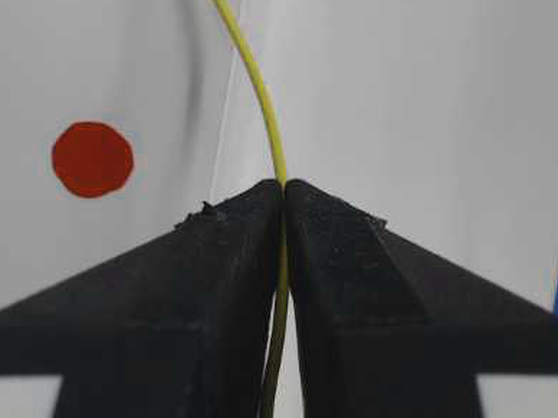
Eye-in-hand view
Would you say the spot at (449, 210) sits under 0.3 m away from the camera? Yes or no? Yes
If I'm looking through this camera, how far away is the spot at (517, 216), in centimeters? 21.8 cm
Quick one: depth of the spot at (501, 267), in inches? 8.6 in
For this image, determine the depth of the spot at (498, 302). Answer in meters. 0.086 m
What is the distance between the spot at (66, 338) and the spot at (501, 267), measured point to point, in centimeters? 16.1 cm
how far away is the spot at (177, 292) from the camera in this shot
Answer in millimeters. 88 mm
